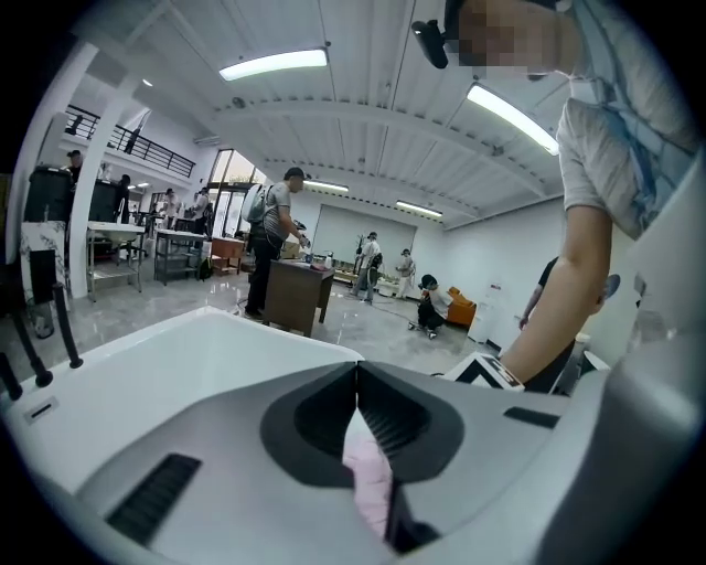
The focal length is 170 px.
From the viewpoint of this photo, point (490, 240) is 3.04 metres away.
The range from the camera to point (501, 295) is 2.52 metres.
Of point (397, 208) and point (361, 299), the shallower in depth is point (361, 299).
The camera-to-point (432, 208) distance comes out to 4.10 metres.
